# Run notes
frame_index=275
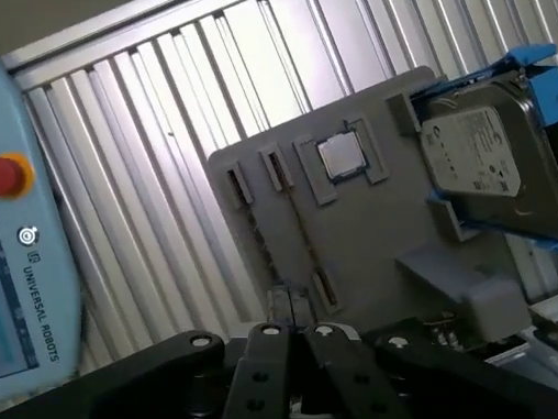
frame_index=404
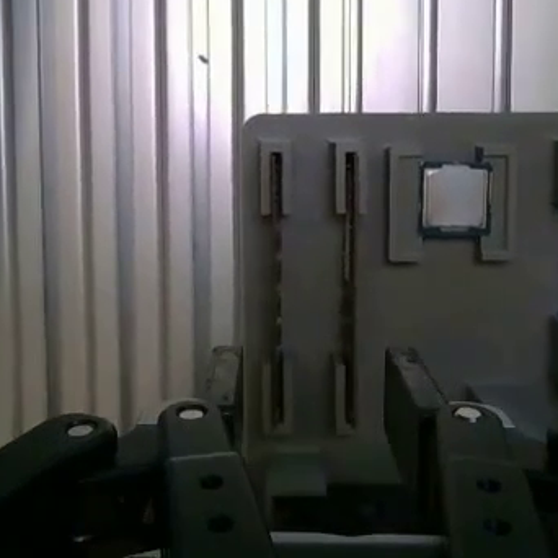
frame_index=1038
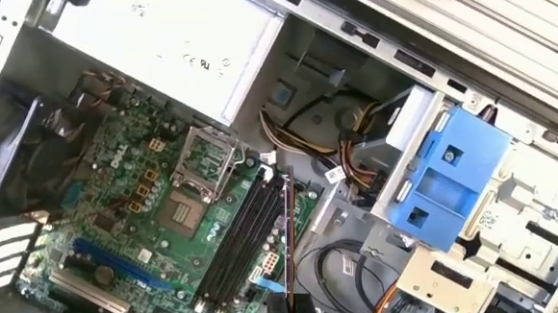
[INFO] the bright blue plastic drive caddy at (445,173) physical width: 4.6 cm
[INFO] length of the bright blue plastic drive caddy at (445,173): 8.1 cm
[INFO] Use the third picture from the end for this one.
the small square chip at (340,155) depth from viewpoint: 35.8 cm
